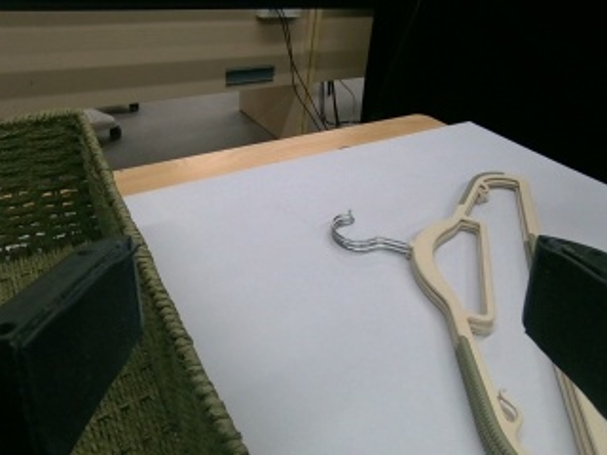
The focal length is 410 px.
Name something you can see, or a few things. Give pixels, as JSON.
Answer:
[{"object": "hanger", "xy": [477, 285]}]

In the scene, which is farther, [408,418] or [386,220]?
[386,220]

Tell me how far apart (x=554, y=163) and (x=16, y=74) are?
54.69 inches

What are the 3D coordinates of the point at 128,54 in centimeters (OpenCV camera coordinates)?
(-56.9, -56.3, 130.8)

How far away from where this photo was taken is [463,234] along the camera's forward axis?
44.8 cm

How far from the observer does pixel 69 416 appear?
0.065 meters

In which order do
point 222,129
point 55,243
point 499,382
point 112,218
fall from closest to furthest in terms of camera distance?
point 112,218, point 499,382, point 55,243, point 222,129

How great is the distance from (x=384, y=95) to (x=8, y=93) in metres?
1.225

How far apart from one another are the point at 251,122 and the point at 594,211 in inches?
71.77

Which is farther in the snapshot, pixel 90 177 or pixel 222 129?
pixel 222 129

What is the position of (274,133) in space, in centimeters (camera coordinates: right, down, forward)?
(-14.7, -46.4, 203.1)

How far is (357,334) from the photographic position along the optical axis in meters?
0.321

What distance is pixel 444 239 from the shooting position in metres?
0.434

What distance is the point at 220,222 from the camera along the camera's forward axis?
42.0cm

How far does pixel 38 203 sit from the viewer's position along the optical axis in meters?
0.331

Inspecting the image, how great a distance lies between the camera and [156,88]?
141.5cm

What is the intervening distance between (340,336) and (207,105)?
85.76 inches

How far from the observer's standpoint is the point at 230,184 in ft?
1.575
